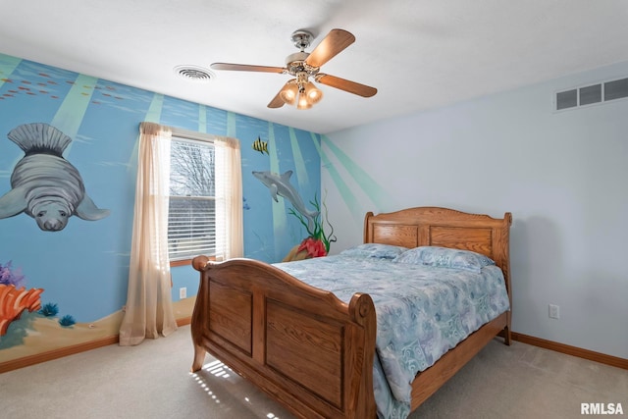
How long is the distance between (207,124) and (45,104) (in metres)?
1.49

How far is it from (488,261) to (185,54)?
330cm

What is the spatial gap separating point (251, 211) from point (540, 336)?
3.47 meters

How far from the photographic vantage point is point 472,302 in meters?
2.38

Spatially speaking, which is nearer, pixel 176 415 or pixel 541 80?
pixel 176 415

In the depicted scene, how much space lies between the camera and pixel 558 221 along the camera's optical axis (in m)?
2.87

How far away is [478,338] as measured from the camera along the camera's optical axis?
2387 mm

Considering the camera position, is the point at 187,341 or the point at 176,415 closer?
the point at 176,415

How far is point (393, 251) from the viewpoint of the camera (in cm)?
352

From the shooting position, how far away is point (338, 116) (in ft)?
13.3

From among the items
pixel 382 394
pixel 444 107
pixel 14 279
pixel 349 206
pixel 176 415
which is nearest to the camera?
pixel 382 394

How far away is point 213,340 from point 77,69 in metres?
2.68

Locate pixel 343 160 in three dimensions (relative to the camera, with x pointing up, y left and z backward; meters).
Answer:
(0.76, -0.46, -4.75)

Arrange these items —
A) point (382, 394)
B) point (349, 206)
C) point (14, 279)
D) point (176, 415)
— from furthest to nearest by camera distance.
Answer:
point (349, 206) → point (14, 279) → point (176, 415) → point (382, 394)

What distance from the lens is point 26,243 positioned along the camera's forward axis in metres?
2.57

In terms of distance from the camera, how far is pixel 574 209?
2789 mm

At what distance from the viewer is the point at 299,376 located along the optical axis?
1672 millimetres

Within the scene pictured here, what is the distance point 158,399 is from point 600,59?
433cm

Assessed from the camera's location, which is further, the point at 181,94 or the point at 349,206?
the point at 349,206

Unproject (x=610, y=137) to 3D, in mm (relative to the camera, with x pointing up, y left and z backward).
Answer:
(618, -2559, -2637)

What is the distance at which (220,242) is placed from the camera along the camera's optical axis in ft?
12.5

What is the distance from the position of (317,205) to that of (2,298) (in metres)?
3.72

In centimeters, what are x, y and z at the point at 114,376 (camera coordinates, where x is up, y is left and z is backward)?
(-131, 157, -241)
